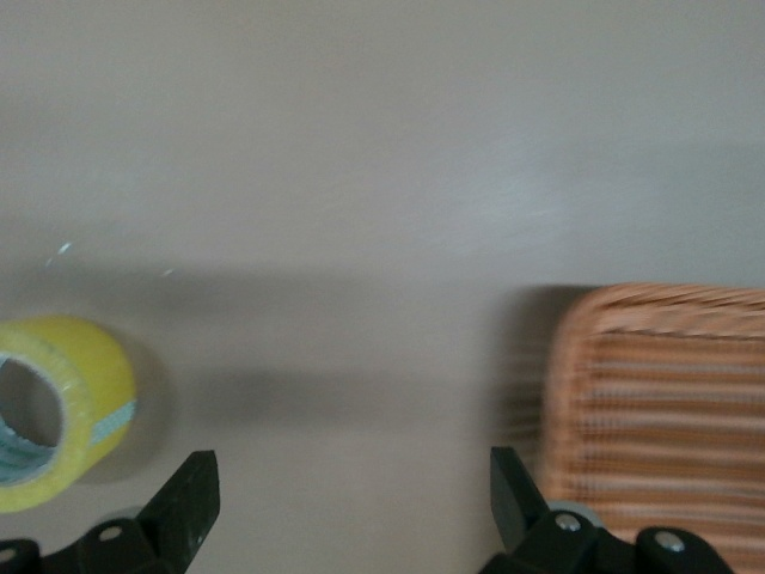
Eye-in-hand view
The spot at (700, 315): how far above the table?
About 32 mm.
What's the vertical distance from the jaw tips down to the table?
About 139 mm.
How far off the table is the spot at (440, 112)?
About 0 mm.
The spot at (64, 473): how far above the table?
About 41 mm.
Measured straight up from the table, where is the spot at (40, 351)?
About 43 mm.
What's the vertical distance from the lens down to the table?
About 296 mm.
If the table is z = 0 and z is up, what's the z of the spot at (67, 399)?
About 44 mm.
